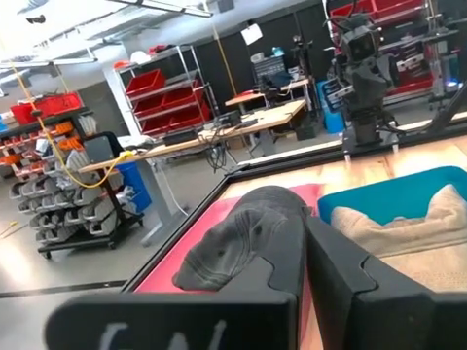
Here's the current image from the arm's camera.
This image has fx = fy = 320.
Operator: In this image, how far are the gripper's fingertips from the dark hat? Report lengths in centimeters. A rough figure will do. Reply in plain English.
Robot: The Euclidean distance from the gripper fingertips to the dark hat is 27 cm.
